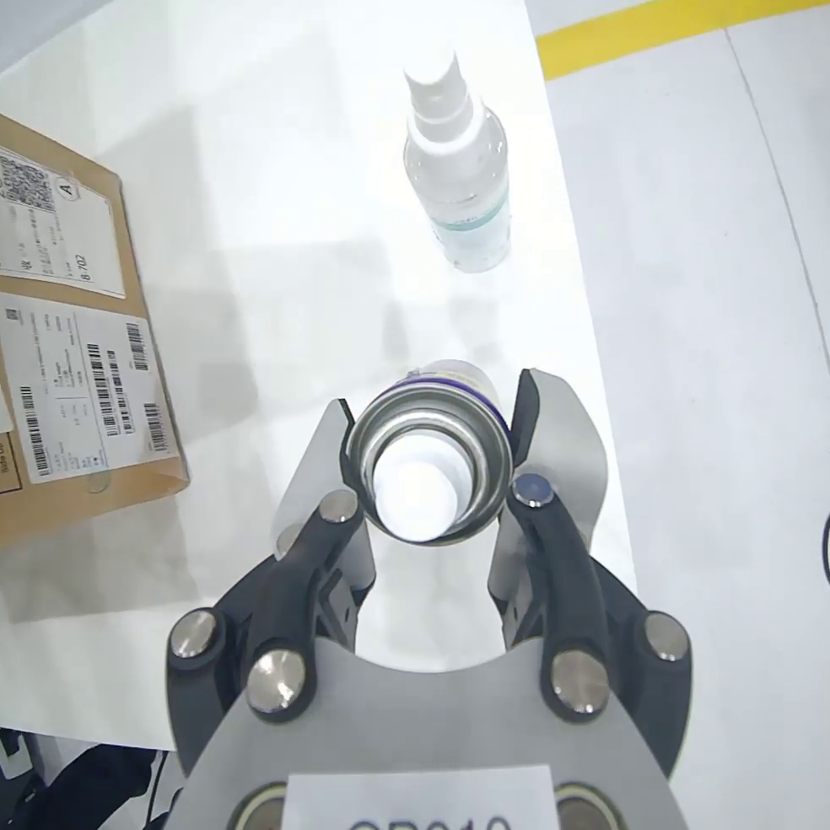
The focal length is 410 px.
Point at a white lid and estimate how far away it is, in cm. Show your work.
Location: (443, 105)
Edge pixels: (430, 43), (449, 140)
Apparent span = sqrt((449 - 430)^2 + (140 - 43)^2) = 99 px
Real span: about 2.6 cm
Distance from the camera = focal length * real span / apparent span = 410 * 2.6 / 99 = 10.8 cm
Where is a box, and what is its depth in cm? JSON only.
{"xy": [45, 411], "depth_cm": 20.8}
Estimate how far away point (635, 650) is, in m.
0.07
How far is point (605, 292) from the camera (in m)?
0.76
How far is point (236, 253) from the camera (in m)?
0.27
